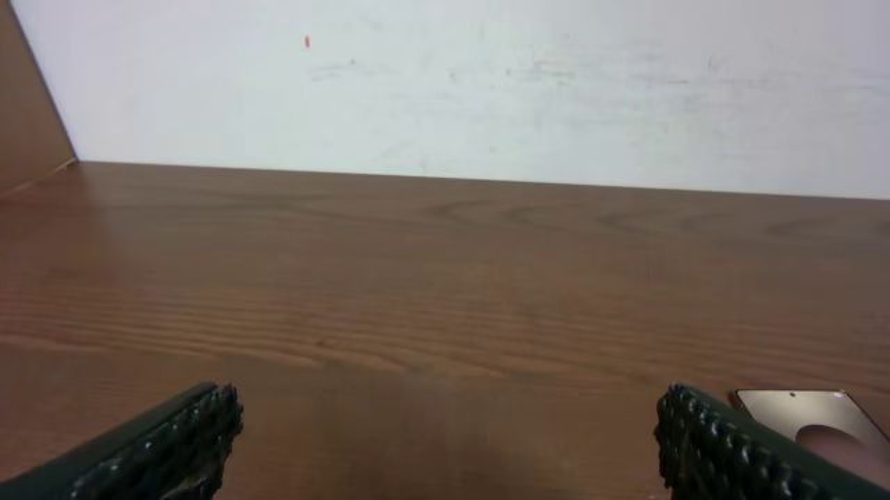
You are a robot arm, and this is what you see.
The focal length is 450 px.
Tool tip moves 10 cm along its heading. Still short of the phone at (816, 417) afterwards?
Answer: Yes
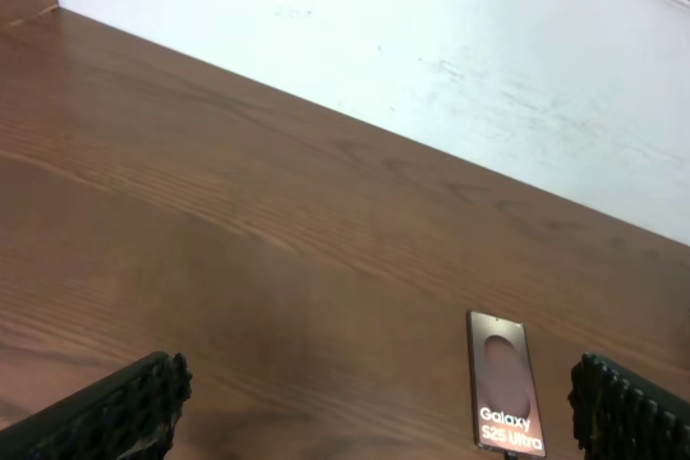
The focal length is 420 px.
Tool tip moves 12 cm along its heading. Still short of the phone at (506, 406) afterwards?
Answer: Yes
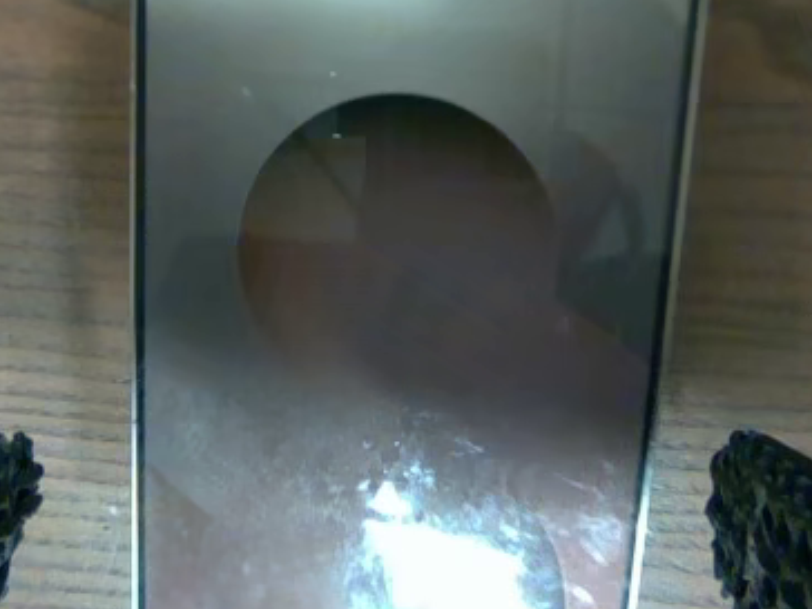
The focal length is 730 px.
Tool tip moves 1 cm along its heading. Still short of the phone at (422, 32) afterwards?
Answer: Yes
